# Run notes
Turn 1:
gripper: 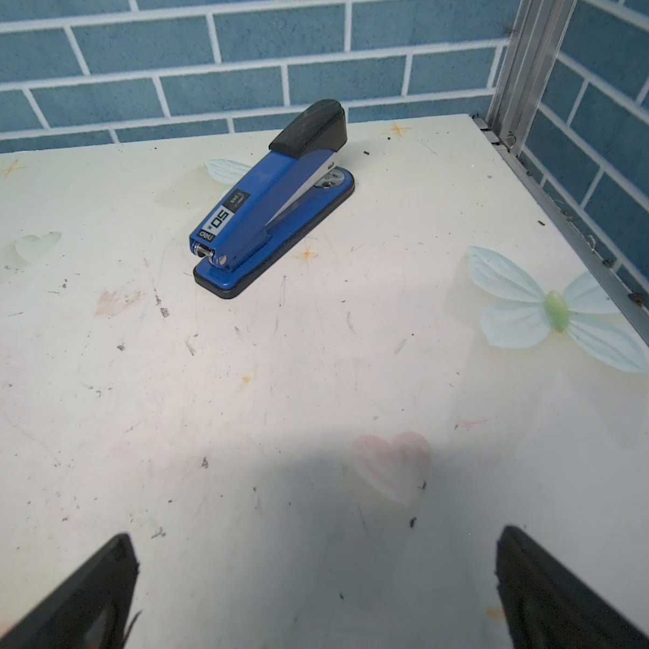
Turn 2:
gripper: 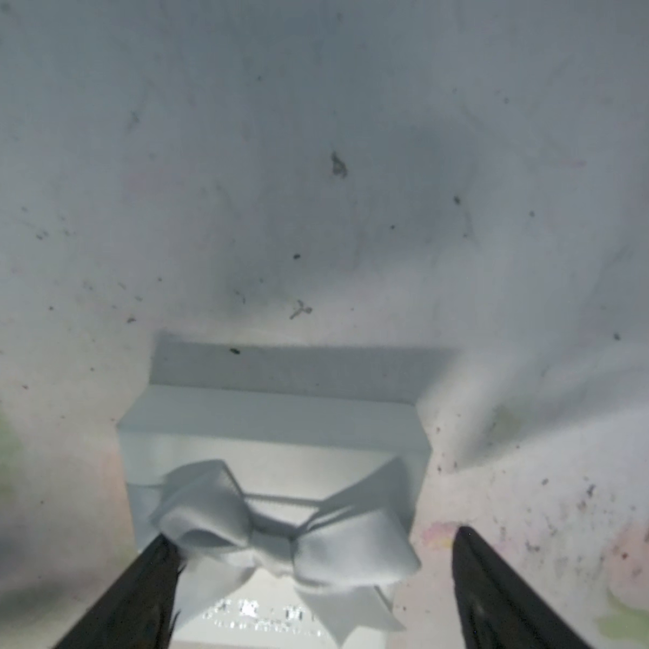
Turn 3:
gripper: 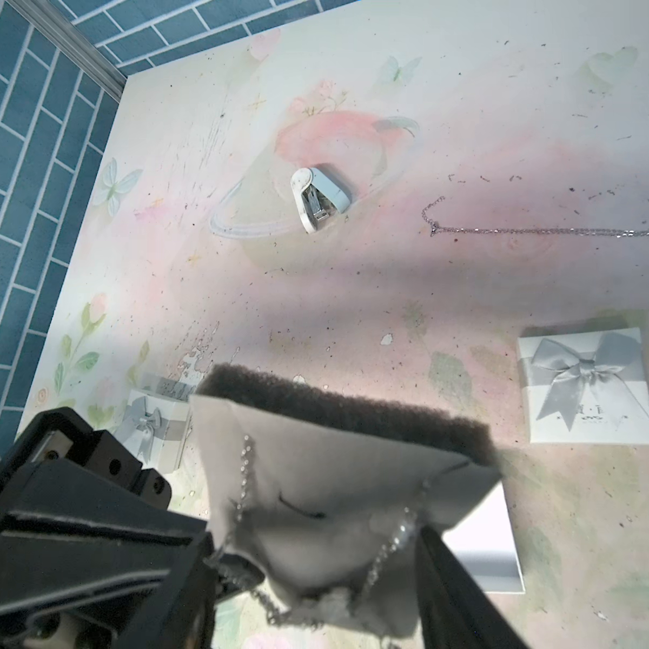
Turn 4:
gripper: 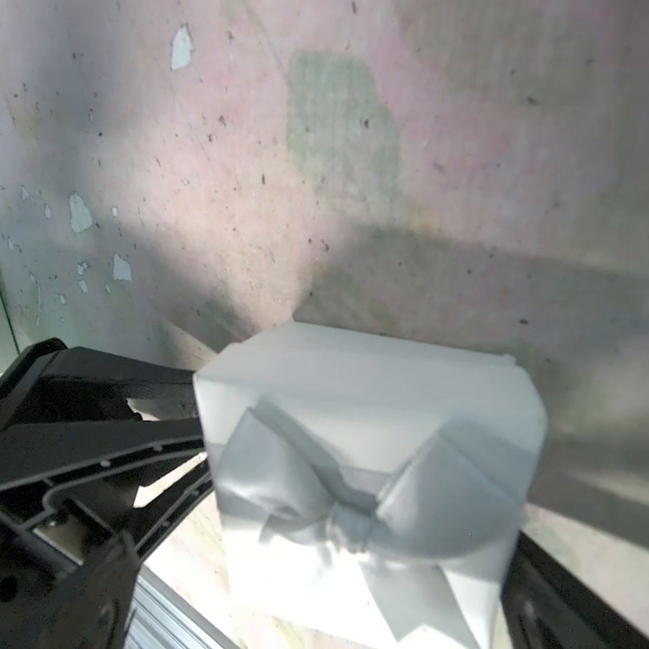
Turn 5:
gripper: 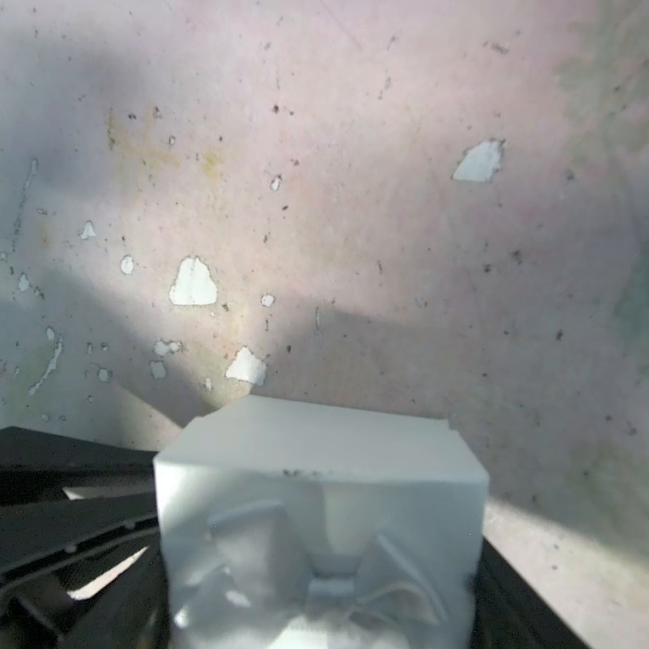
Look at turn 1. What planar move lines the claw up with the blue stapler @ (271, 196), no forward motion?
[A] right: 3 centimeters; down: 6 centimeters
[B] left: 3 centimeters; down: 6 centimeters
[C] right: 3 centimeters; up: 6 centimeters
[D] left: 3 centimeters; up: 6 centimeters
D
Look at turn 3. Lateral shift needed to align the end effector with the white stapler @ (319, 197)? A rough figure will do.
right: 1 centimeter
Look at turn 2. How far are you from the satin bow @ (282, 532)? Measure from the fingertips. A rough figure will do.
1 centimeter
